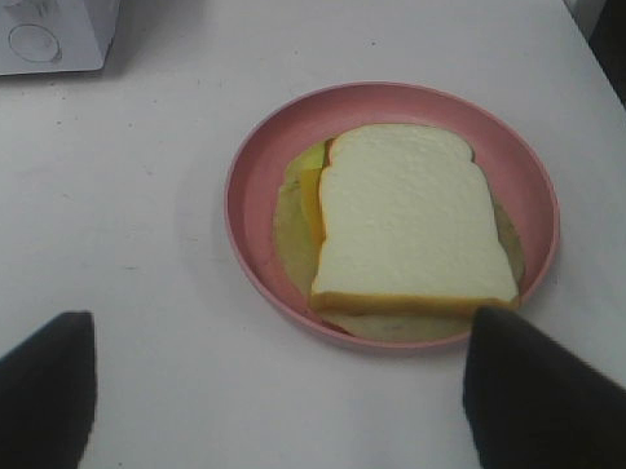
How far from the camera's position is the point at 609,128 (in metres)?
0.495

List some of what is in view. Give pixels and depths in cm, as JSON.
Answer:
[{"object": "sandwich", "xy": [410, 220], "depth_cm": 37.6}, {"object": "round pink plate", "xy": [256, 168], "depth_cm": 44.4}]

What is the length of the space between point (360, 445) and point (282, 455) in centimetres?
4.1

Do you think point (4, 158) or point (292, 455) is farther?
point (4, 158)

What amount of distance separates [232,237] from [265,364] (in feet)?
0.257

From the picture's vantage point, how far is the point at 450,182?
1.287ft

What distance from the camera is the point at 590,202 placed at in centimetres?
45.3

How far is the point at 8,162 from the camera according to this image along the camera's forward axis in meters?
0.466

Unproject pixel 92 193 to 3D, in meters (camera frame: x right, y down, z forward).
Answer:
(-0.156, -0.029, 0.450)

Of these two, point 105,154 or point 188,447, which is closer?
point 188,447

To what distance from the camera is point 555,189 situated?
45.9 cm

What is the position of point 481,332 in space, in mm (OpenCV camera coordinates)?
(29, 17, 115)

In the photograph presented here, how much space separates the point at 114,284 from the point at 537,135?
12.67 inches

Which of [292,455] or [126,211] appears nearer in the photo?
[292,455]

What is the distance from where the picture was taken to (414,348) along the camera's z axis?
35.9cm

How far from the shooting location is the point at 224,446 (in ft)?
1.157

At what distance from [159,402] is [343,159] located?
0.586ft

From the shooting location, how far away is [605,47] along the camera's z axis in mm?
1552
